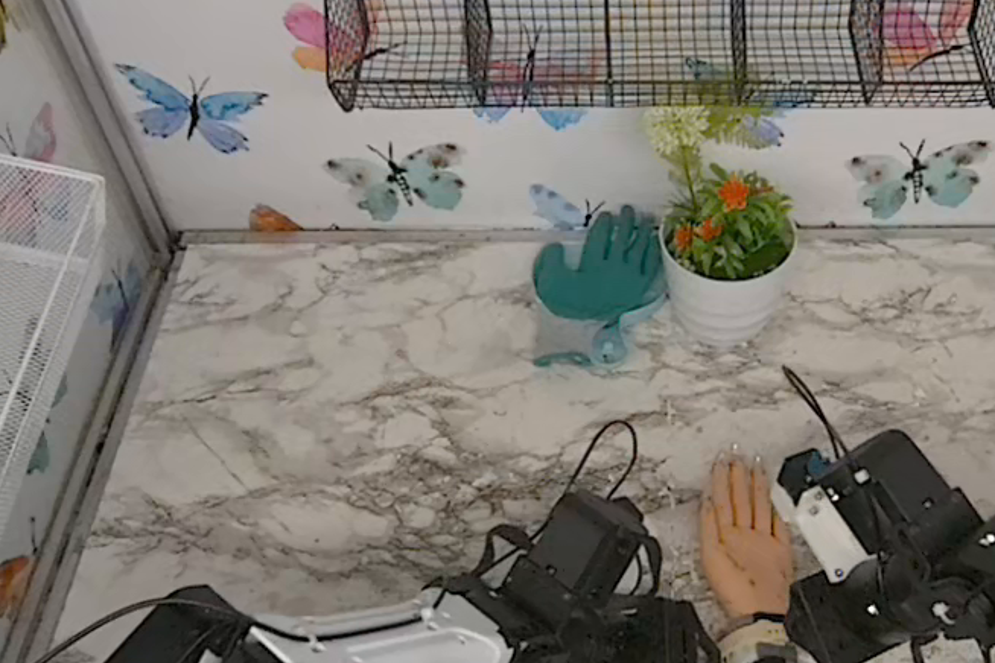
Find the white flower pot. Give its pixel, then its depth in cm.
(717, 312), 109.8 cm
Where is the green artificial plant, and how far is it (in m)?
(731, 225), 1.001 m
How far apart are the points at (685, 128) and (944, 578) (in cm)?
53.8
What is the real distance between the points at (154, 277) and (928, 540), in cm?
93.7
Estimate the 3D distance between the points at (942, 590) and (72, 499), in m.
0.84
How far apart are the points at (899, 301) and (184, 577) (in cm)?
72.5
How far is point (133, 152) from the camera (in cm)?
117.3
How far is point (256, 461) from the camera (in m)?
1.06
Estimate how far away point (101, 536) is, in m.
1.01
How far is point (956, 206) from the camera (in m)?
1.26
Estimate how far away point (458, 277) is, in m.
1.20
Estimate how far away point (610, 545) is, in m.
0.74
